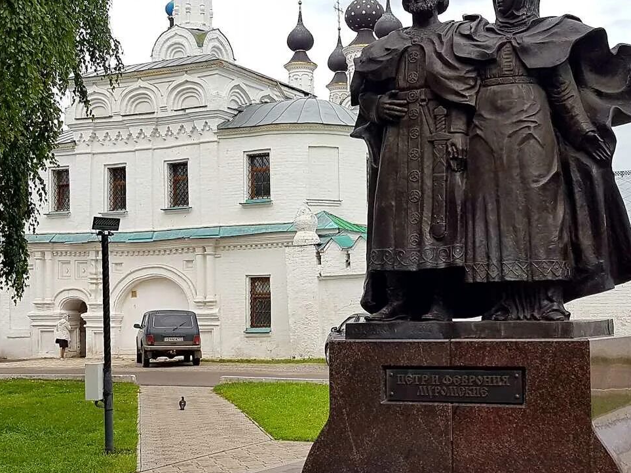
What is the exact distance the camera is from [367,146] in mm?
6373

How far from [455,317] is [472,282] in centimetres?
55

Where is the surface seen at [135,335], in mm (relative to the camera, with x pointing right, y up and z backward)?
(-5258, -2900, -30255)

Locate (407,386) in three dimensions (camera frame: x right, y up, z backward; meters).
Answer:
(0.52, -0.85, -5.71)

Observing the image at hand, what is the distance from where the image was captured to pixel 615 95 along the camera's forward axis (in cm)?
595

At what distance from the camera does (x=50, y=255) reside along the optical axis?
3164cm

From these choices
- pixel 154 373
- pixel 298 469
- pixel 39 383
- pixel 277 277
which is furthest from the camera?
pixel 277 277

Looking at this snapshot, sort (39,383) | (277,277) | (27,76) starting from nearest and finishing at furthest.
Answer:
(27,76), (39,383), (277,277)

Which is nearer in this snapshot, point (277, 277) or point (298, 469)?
point (298, 469)

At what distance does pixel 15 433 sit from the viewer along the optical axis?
11.3 m

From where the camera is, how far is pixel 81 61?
13515mm

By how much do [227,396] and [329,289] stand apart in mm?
10114

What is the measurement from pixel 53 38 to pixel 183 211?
20.2 m

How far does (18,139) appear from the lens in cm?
1187

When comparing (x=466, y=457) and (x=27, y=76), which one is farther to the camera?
(x=27, y=76)

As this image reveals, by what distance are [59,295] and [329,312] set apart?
975 cm

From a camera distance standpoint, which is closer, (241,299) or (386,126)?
(386,126)

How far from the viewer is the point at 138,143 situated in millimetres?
31324

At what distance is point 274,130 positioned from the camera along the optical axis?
29408 millimetres

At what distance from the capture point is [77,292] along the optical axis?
102 ft

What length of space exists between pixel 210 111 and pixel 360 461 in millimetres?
25304

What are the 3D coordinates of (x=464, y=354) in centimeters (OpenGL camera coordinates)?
(82, -65, -555)

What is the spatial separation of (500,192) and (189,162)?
83.6ft
